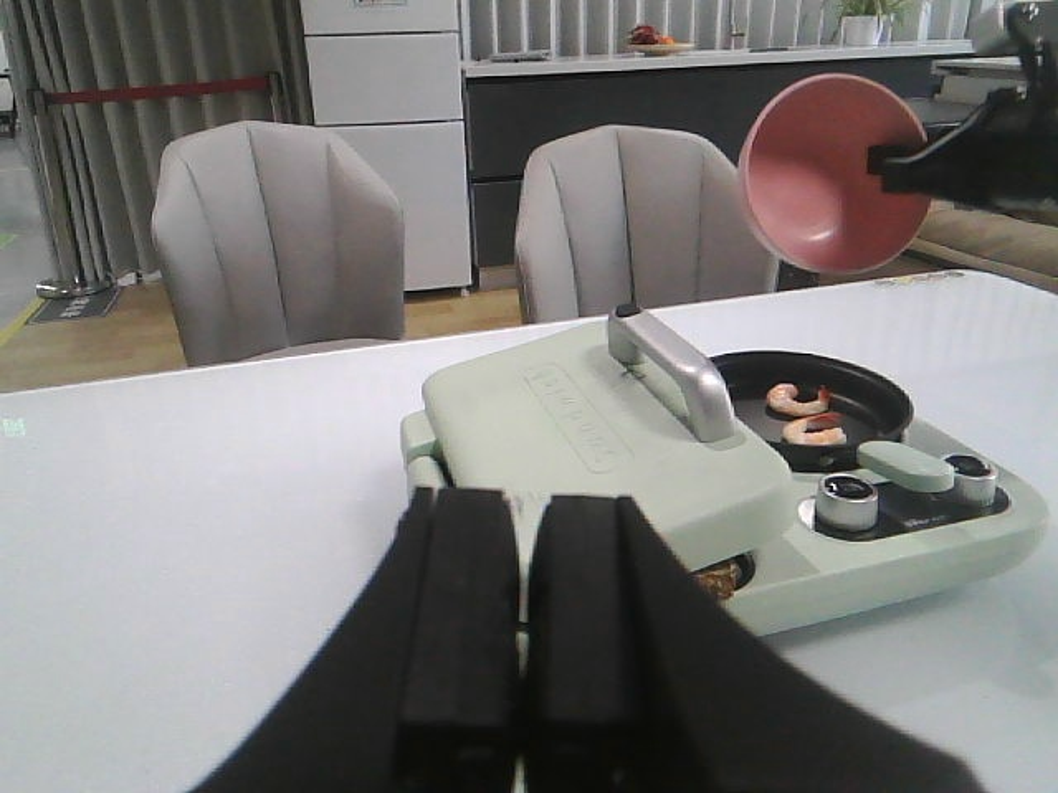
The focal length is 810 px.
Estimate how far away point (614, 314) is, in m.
0.529
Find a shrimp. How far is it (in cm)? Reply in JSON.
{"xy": [814, 430], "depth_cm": 58.4}
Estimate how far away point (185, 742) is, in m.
0.415
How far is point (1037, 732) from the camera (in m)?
0.405
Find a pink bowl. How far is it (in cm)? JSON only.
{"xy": [820, 213], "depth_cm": 58.3}
